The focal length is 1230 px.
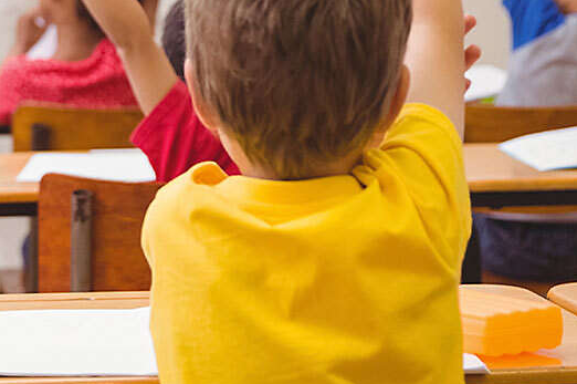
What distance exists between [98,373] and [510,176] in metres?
1.19

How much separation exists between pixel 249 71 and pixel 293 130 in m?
0.06

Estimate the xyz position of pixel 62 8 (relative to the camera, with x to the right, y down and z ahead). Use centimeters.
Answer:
(-56, -46, 303)

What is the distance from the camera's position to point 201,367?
95 cm

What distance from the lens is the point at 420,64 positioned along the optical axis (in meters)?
1.12

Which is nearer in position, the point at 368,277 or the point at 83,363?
the point at 368,277

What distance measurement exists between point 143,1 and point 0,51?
6.15ft

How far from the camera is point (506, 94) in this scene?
317cm

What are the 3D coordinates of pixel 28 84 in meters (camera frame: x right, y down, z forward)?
(-0.62, -0.25, 2.90)

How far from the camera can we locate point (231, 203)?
0.95 m

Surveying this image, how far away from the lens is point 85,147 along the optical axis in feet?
8.56

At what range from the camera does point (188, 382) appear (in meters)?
0.96

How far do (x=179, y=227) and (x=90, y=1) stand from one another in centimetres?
88

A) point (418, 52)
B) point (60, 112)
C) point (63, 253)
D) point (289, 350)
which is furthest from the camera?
point (60, 112)

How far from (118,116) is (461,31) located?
1.49 metres

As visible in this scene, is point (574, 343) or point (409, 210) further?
point (574, 343)

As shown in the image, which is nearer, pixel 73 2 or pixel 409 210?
pixel 409 210

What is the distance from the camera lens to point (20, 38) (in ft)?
11.7

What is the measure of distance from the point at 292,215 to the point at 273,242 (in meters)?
0.03

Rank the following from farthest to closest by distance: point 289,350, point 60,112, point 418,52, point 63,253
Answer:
point 60,112, point 63,253, point 418,52, point 289,350

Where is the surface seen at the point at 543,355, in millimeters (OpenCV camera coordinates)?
(243, 156, 1175)

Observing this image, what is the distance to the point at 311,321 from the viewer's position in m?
0.92

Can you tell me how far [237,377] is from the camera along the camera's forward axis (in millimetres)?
935
